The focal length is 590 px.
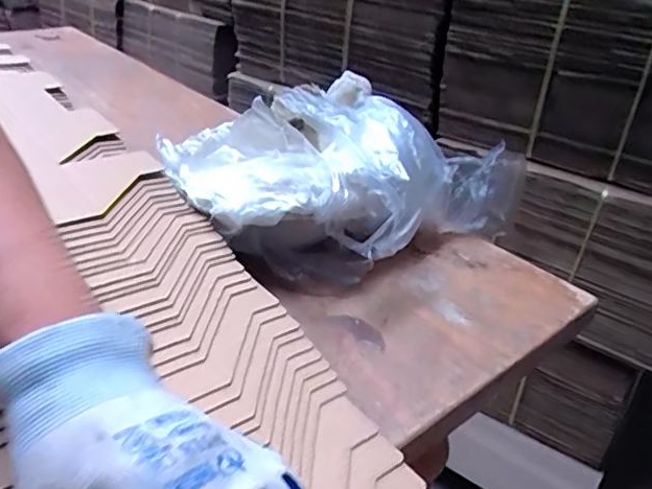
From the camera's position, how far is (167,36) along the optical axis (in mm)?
1970

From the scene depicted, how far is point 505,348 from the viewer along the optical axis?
17.59 inches

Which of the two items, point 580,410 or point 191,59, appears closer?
point 580,410

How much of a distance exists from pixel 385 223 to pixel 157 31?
1.806 m

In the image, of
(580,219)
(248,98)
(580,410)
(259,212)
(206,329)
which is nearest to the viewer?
(206,329)

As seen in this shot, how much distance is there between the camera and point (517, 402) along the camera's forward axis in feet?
3.954

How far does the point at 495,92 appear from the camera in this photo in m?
0.944

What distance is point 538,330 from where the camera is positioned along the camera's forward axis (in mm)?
463

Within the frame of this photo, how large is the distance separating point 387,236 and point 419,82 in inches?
26.53

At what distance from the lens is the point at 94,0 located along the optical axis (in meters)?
2.100

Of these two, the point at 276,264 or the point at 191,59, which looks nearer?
the point at 276,264

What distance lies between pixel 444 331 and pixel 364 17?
770 mm

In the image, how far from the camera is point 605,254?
38.24 inches

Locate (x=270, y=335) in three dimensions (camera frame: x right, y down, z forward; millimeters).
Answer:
(-38, 62, 398)

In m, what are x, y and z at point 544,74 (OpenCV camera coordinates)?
(0.336, -0.261, 0.914)

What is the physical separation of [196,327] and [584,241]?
78.0cm

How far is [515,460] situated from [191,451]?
106.8 cm

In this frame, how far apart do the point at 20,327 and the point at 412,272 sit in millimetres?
342

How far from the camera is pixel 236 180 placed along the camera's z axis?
0.489 metres

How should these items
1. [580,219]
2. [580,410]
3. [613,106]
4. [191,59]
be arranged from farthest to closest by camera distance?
1. [191,59]
2. [580,410]
3. [580,219]
4. [613,106]

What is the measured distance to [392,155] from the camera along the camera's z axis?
0.470 m

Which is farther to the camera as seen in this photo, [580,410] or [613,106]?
[580,410]

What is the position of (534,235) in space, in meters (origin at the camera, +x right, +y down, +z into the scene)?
(0.358, -0.015, 1.022)
